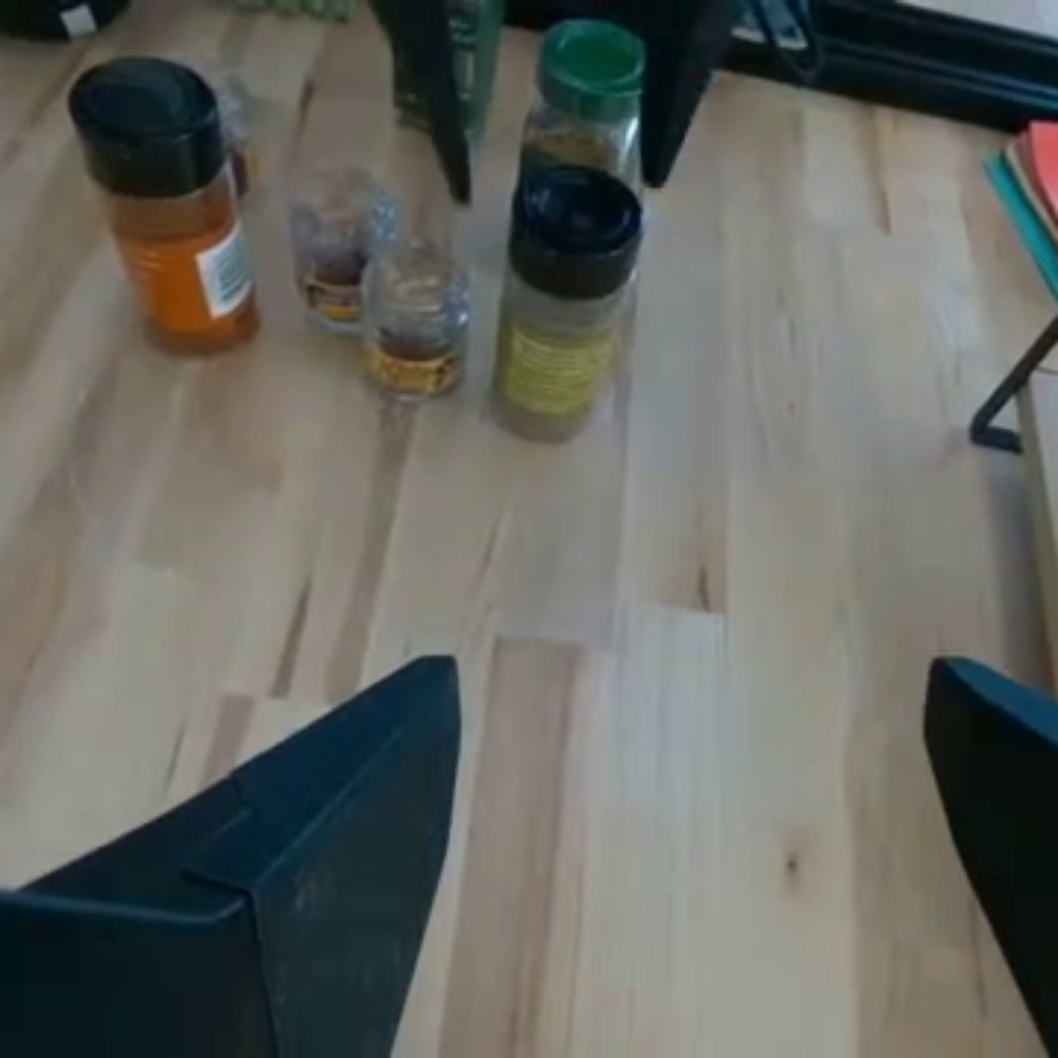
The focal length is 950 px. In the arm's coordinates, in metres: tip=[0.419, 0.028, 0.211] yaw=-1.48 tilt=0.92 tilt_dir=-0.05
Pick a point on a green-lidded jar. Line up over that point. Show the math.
Green-lidded jar: pixel (589, 74)
Where the gripper would land: (516, 959)
Gap right in the image ≈ 0.000 m
Gap up in the image ≈ 0.280 m
Image right, in the arm's axes = (cos(yaw), sin(yaw)) = (cos(-1.48), sin(-1.48)) = (0.091, -0.996)
Image up, in the arm's axes = (-sin(yaw), cos(yaw)) = (0.996, 0.091)
Move = gap right × image right + gap up × image up = 0.000 × (0.091, -0.996) + 0.280 × (0.996, 0.091) = (0.279, 0.025) m
New position = tip + move = (0.419, 0.028) + (0.279, 0.025) = (0.698, 0.053) m
Length of the move = √(0.279² + 0.025²) = 0.280 m
Lined up before the move (within 0.02 m)? 0.280 ≥ 0.02, so no
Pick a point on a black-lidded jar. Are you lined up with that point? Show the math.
Black-lidded jar: pixel (565, 295)
Where the gripper would land: (516, 959)
Gap right in the image ≈ -0.003 m
Gap up in the image ≈ 0.192 m
Image right, in the arm's axes = (cos(yaw), sin(yaw)) = (cos(-1.48), sin(-1.48)) = (0.091, -0.996)
Image up, in the arm's axes = (-sin(yaw), cos(yaw)) = (0.996, 0.091)
Move = gap right × image right + gap up × image up = -0.003 × (0.091, -0.996) + 0.192 × (0.996, 0.091) = (0.191, 0.020) m
New position = tip + move = (0.419, 0.028) + (0.191, 0.020) = (0.610, 0.048) m
Length of the move = √(0.191² + 0.020²) = 0.192 m
Lined up (within 0.02 m)? 0.192 ≥ 0.02, so no
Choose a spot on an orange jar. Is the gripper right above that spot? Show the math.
Orange jar: pixel (166, 201)
Where the gripper would land: (516, 959)
Gap right in the image ≈ -0.136 m
Gap up in the image ≈ 0.215 m
Image right, in the arm's axes = (cos(yaw), sin(yaw)) = (cos(-1.48), sin(-1.48)) = (0.091, -0.996)
Image up, in the arm's axes = (-sin(yaw), cos(yaw)) = (0.996, 0.091)
Move = gap right × image right + gap up × image up = -0.136 × (0.091, -0.996) + 0.215 × (0.996, 0.091) = (0.202, 0.155) m
New position = tip + move = (0.419, 0.028) + (0.202, 0.155) = (0.621, 0.183) m
Length of the move = √(0.202² + 0.155²) = 0.255 m
Lined up (within 0.02 m)? 0.255 ≥ 0.02, so no
